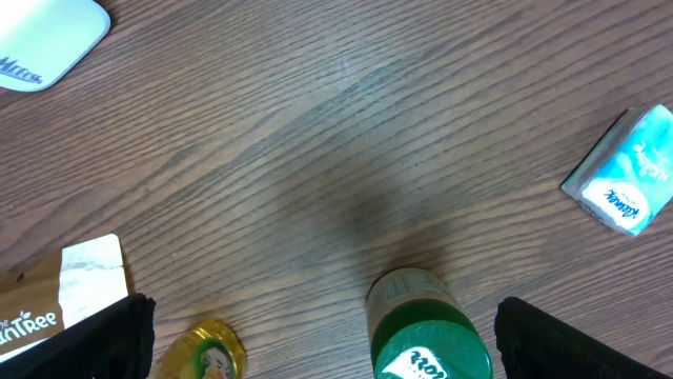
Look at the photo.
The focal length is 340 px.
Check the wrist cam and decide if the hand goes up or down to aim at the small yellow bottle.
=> down
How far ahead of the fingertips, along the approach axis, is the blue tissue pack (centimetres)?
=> 13.5
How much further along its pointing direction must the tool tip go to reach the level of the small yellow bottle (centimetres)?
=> 9.3
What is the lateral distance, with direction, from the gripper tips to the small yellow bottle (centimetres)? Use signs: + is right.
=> -9.0
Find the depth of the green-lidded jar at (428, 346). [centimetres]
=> 18.0
